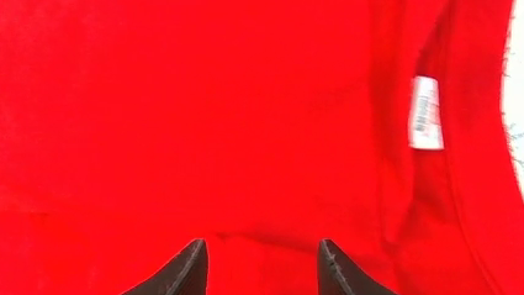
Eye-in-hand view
What's the distance from my viewpoint to the red t-shirt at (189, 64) in cm?
Somewhere near 19.3 centimeters.
Is the target, the white label, left or right of where the fingers are?
That's right.
Does the red t-shirt lie left or right of the jaws?
The answer is left.
Estimate the distance from the camera to the white label. Use cm.
The white label sits about 17.7 centimeters away.
